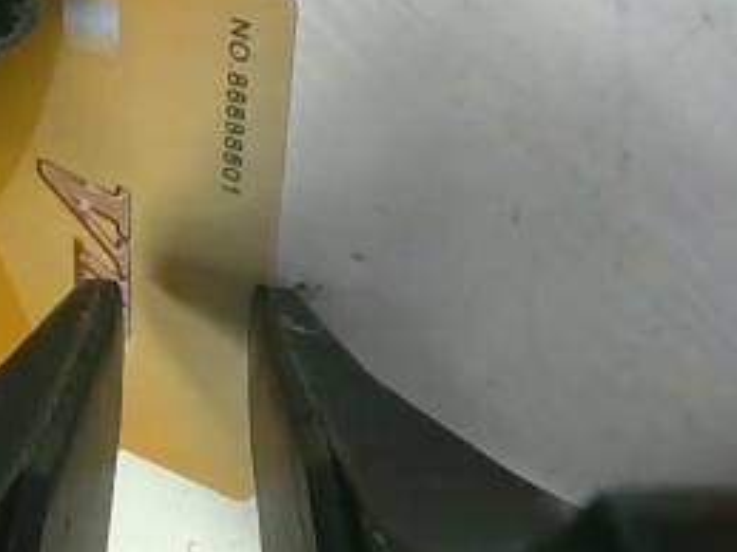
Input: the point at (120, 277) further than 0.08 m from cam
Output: yes
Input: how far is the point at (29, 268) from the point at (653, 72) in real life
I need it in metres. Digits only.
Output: 0.097
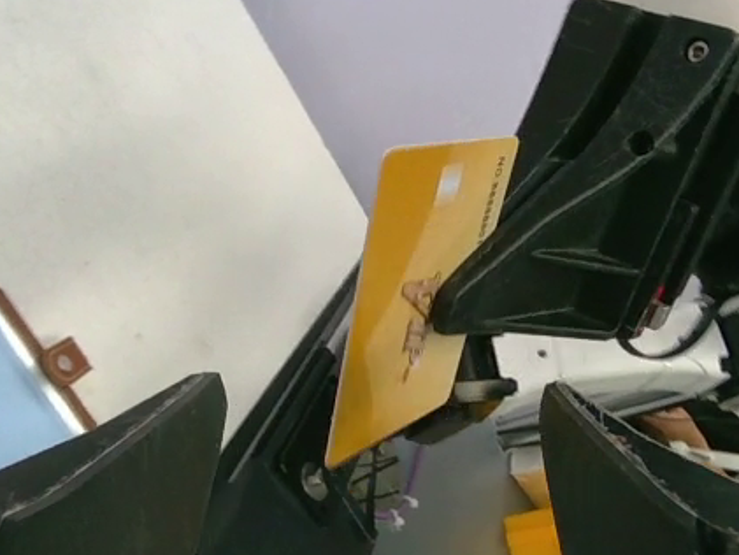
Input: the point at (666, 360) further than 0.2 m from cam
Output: yes
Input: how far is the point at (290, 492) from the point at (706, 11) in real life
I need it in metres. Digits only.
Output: 0.402
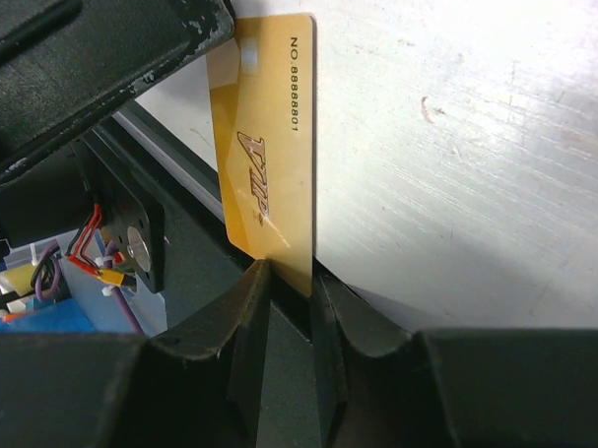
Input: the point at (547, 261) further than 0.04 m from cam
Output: yes
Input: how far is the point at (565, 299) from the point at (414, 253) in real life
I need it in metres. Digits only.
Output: 0.033
